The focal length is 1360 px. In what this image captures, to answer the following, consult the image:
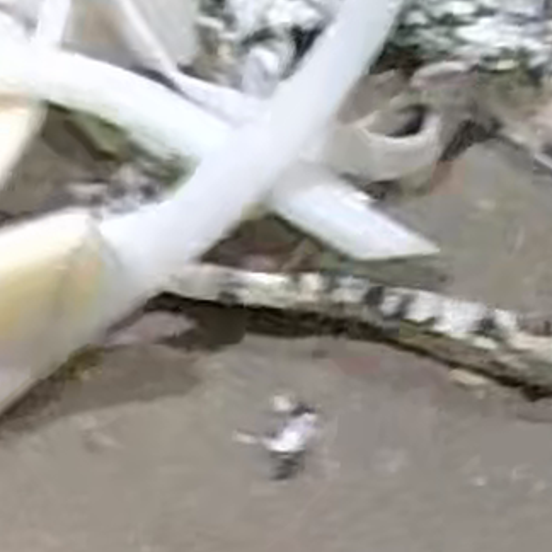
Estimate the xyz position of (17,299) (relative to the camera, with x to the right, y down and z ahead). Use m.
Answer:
(-0.097, 0.009, 0.524)

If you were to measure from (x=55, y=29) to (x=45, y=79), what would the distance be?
0.089 m

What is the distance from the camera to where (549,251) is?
2.145 feet

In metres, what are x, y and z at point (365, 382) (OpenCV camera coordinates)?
(0.039, 0.047, 0.598)

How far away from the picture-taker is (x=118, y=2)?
0.646 m

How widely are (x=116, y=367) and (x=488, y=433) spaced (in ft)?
0.543

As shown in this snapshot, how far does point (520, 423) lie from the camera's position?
0.587 meters

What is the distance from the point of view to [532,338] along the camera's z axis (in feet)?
1.851

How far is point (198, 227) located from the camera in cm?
55.7

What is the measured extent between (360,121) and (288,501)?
0.625 feet

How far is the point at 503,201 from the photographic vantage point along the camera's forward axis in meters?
0.670

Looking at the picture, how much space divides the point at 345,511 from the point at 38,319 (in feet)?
0.477

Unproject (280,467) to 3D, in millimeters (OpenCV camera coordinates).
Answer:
(2, 80, 568)

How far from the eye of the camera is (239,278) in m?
0.588

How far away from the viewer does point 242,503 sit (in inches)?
21.98

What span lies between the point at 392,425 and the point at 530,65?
19.3 cm

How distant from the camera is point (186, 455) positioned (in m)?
0.569
